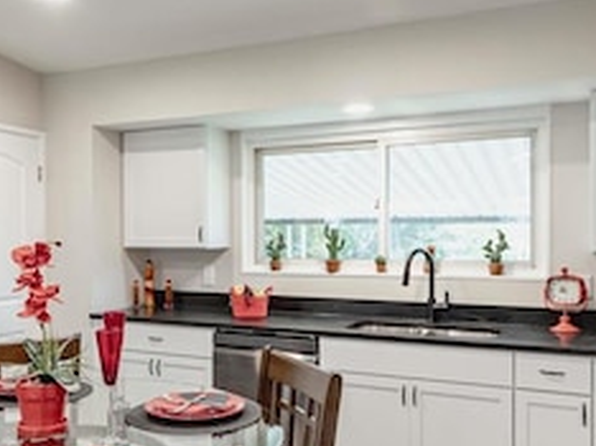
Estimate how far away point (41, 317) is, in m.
1.88
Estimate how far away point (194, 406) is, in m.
2.08
